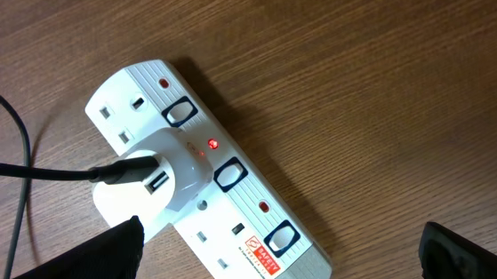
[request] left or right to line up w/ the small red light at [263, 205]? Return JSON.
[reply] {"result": "left"}
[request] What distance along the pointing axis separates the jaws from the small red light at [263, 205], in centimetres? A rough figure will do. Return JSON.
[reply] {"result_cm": 8}
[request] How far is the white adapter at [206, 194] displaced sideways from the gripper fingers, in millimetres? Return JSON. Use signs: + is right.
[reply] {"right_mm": -50}
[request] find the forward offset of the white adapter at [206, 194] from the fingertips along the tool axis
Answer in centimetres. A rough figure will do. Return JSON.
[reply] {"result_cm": 8}
